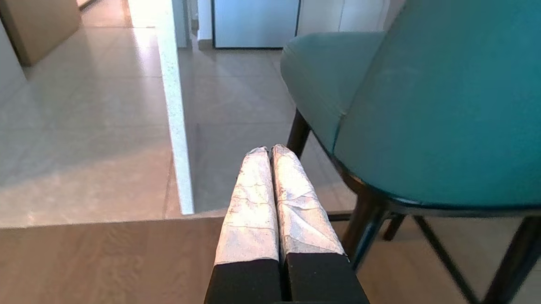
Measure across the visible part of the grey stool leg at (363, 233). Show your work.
Physical size: about 3.7 cm
Opposite edges: (349, 226), (374, 239)
Size in the image = sqrt((374 - 349)^2 + (239 - 226)^2) = 28 px
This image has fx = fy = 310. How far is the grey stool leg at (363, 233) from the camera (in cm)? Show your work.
Depth = focal length * physical size / size in the image = 310 * 3.7 / 28 = 41.0 cm
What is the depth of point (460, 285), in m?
0.669
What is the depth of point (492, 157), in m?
0.249
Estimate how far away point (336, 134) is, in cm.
34.9
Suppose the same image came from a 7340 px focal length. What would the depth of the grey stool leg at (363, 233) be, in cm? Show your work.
Depth = focal length * physical size / size in the image = 7340 * 3.7 / 28 = 969.9 cm
